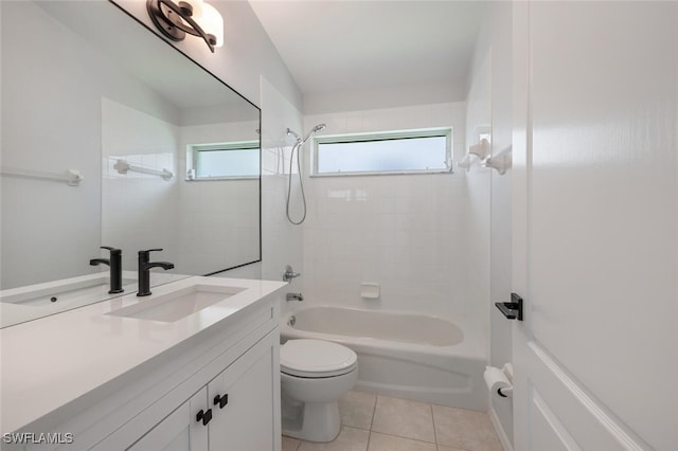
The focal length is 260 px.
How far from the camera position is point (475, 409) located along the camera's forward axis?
1.72 metres

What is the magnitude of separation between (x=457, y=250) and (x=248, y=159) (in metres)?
1.87

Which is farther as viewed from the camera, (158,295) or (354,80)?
(354,80)

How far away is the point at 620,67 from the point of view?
42cm

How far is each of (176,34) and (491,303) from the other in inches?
87.0

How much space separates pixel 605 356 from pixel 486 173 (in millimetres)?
1456

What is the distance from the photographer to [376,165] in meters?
2.56

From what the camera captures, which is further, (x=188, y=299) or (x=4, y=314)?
(x=188, y=299)

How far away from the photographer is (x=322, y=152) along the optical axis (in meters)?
2.70

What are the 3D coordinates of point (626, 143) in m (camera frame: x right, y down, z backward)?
(0.44, -0.13, -0.41)

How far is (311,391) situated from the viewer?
55.5 inches

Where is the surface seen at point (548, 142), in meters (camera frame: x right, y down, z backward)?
(0.50, -0.20, -0.63)

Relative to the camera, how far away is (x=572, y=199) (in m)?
0.54

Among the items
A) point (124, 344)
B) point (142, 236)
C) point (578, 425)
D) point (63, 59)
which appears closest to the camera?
point (578, 425)

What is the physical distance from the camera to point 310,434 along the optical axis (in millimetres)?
1477

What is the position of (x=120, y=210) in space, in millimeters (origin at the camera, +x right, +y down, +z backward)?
(-841, -59, -1016)

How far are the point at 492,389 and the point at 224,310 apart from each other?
3.87ft

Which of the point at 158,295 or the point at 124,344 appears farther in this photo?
the point at 158,295

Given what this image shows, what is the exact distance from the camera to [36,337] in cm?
65

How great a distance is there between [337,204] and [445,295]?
4.27ft

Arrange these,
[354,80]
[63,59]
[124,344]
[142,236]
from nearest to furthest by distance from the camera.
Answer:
1. [124,344]
2. [63,59]
3. [142,236]
4. [354,80]

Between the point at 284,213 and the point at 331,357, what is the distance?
4.02 feet

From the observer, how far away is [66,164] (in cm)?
83
